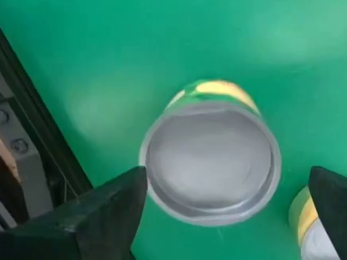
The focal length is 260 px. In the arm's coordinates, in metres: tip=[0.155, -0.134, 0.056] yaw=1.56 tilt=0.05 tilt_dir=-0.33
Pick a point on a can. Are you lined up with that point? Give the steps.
Can: pixel (212, 163)
Going straight down, the gripper lands at: (227, 159)
Offset right in the image ≈ -0.008 m
Offset up in the image ≈ -0.002 m
Image right, in the arm's axes = (cos(yaw), sin(yaw)) = (cos(1.56), sin(1.56)) = (0.011, 1.000)
Image up, in the arm's axes = (-sin(yaw), cos(yaw)) = (-1.000, 0.011)
Move = offset right × image right + offset up × image up = -0.008 × (0.011, 1.000) + (-0.002) × (-1.000, 0.011) = (0.002, -0.008) m
Target = tip + move = (0.155, -0.134) + (0.002, -0.008) = (0.157, -0.142) m
Length of the move = √(0.002² + (-0.008)²) = 0.008 m
Lined up (within 0.02 m)? 0.008 < 0.02, so yes
